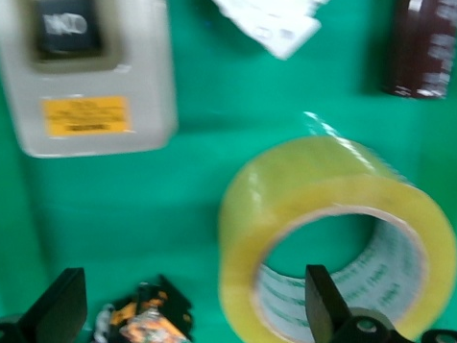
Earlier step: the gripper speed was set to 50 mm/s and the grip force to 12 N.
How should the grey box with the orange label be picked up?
By its sides, avoiding the black part

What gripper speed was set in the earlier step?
The gripper speed was set to 50 mm/s.

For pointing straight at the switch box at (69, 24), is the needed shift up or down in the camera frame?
up

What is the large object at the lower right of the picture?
A roll of clear yellowish tape

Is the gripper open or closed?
The gripper is open, with its two fingers apart.

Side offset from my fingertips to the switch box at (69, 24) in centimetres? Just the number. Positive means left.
4.1

